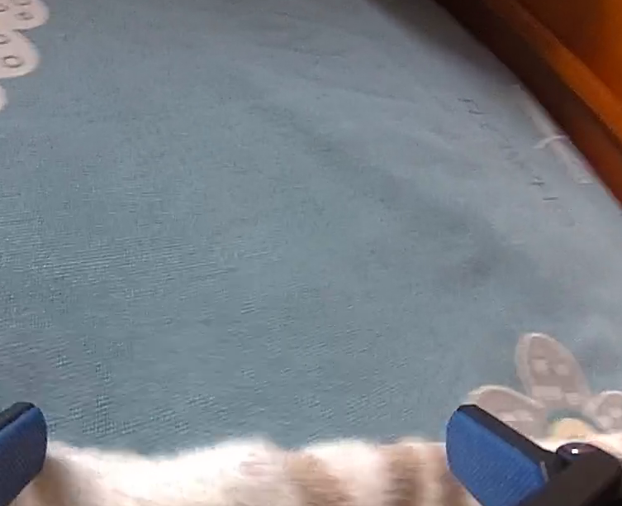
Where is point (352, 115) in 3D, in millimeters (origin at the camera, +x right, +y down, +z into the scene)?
(25, -82, 362)

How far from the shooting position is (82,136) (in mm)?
233

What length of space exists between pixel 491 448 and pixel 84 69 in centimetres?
23.6

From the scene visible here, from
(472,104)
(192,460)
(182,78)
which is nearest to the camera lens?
(192,460)

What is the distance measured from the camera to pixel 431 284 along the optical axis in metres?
0.294

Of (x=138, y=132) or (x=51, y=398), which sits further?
(x=138, y=132)

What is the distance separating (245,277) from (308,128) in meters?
0.122

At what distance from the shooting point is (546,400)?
288 mm

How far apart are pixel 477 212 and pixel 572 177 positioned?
0.650 ft

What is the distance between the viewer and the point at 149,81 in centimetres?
28.1

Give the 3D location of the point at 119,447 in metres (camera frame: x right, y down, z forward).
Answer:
(-0.054, 0.056, 0.163)

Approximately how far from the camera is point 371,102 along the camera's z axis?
0.386m

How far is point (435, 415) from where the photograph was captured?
0.789 ft

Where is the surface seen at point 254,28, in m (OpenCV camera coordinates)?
(-0.034, -0.144, 0.376)

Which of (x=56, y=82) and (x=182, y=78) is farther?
(x=182, y=78)

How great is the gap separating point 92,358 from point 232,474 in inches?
2.25

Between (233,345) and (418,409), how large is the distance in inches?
3.20

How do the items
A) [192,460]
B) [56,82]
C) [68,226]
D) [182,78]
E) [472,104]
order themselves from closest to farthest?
[192,460] → [68,226] → [56,82] → [182,78] → [472,104]

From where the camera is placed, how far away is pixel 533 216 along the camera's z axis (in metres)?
0.410

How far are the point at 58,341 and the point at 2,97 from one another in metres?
0.114

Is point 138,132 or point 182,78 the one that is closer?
point 138,132

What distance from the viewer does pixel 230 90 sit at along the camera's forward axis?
12.22 inches

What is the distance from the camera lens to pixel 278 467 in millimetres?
163
